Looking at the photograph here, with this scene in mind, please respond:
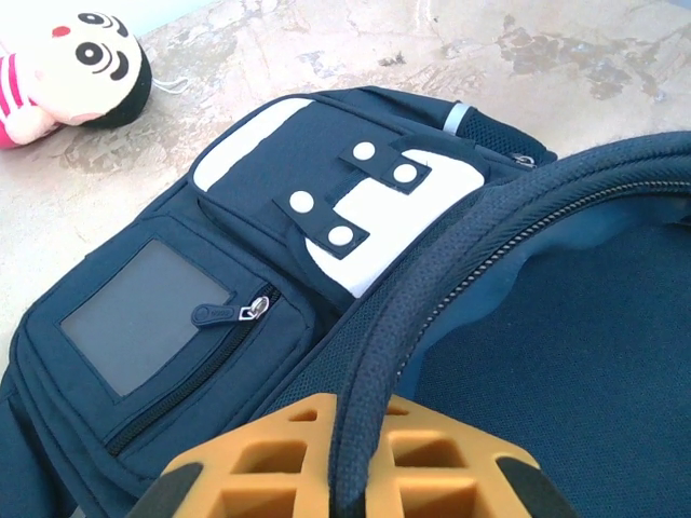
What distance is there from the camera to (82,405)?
0.720 feet

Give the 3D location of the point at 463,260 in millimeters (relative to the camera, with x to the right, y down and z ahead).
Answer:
(20, 1, 68)

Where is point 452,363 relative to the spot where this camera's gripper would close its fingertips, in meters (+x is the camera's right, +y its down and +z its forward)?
(0.049, 0.013, 0.093)

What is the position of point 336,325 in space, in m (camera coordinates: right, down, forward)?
(-0.002, 0.034, 0.205)

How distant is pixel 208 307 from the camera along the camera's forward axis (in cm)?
23.1

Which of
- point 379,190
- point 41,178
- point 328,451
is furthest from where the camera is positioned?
point 41,178

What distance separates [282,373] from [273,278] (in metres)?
0.055

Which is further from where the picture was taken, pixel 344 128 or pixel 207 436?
pixel 344 128

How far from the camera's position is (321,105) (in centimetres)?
32.0

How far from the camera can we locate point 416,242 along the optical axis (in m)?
0.224

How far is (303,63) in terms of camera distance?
477 mm

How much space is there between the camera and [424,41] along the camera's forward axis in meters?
0.490

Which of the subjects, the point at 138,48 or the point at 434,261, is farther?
the point at 138,48

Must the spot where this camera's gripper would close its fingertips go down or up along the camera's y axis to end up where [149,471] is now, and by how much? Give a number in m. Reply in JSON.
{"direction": "down", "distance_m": 0.067}

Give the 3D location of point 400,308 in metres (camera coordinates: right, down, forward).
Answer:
(0.009, 0.008, 0.063)

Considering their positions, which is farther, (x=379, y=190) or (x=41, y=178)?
(x=41, y=178)

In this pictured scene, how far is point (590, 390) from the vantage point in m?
0.175

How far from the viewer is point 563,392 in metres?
0.176

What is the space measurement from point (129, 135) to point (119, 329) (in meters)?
0.263

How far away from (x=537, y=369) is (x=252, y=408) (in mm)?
132

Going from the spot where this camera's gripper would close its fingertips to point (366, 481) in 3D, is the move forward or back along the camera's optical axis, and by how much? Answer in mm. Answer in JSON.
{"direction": "back", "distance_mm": 36}

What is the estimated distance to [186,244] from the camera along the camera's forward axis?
265 millimetres

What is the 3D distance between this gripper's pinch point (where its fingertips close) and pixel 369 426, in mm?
37

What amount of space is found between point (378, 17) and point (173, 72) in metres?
0.258

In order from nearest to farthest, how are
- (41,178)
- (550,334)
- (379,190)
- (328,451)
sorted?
(328,451) → (550,334) → (379,190) → (41,178)

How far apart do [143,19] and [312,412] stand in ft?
2.140

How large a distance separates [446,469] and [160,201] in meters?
0.302
